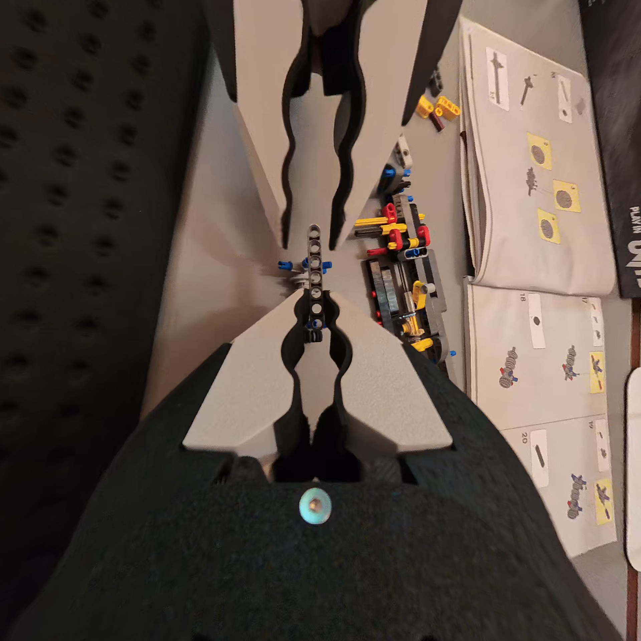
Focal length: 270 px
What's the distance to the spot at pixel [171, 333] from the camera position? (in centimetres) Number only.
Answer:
16.8
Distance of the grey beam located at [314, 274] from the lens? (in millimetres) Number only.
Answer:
148
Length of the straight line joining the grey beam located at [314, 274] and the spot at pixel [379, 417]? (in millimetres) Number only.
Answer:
95
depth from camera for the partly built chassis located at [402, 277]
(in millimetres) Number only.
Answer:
216
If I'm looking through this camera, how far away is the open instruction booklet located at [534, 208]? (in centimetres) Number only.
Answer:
26.4
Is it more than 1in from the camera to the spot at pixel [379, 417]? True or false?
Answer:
true
